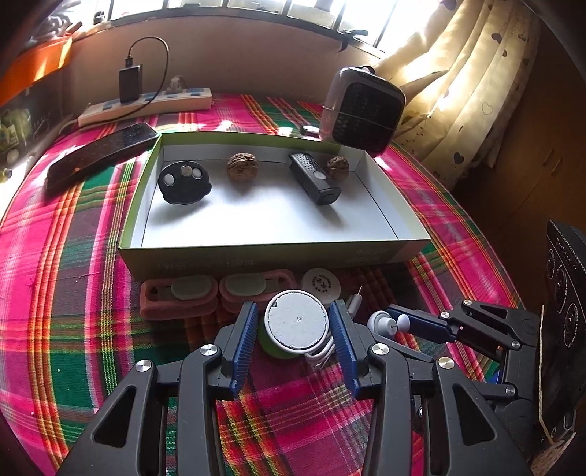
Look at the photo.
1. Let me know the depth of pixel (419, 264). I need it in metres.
0.211m.
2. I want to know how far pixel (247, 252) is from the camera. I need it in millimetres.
125mm.
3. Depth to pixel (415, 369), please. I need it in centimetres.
6.8cm.
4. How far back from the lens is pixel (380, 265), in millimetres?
192mm.
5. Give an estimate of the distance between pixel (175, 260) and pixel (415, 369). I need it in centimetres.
12.8cm.
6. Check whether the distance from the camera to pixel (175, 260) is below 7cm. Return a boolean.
False
